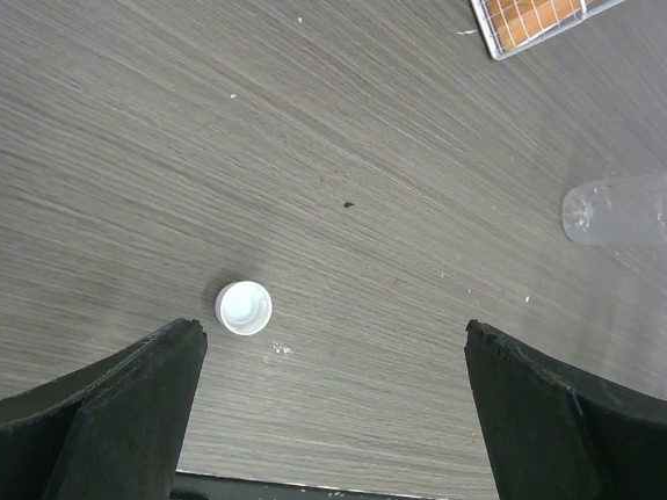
If the bottle were picked up and set down at the small round white plastic cap at pixel (x=243, y=302), which way would it have moved across the image: left or right? -> left
do the fingertips overshoot the bottle when the gripper goes 8.8 cm forward? True or false? -> false
Can you tell me whether moving the gripper 6 cm forward would leave its fingertips short of the small round white plastic cap at pixel (x=243, y=302)? True or false? -> true
